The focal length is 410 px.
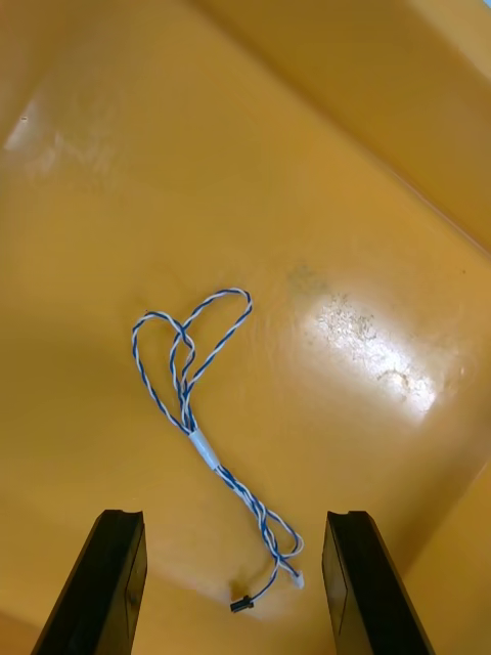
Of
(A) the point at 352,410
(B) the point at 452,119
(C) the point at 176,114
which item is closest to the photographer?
(B) the point at 452,119

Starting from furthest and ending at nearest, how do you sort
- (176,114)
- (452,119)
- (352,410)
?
(352,410) > (176,114) > (452,119)

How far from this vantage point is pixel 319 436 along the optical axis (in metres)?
0.199

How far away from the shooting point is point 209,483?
0.631 feet

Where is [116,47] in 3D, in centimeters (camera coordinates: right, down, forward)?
(-4.8, -11.1, 15.9)

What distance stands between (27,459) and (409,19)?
0.715 ft

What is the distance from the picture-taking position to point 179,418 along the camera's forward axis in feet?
0.606

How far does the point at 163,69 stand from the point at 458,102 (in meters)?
0.113

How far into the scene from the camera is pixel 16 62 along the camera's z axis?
0.153 m

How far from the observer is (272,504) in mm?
200

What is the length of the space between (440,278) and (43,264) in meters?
0.183

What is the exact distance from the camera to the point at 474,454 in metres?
0.217

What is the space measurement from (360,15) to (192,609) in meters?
0.262

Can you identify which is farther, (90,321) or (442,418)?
(442,418)

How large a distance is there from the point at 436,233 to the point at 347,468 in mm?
124

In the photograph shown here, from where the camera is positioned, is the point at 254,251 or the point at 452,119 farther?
the point at 254,251

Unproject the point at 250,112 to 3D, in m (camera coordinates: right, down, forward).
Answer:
(0.006, -0.092, 0.171)

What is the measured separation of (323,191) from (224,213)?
4.6cm

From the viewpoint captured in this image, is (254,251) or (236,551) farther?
(236,551)

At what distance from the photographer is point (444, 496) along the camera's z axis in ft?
0.714

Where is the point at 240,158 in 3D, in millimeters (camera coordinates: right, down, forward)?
(2, -73, 173)

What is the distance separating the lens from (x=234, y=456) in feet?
0.631

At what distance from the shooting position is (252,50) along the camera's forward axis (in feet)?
0.546
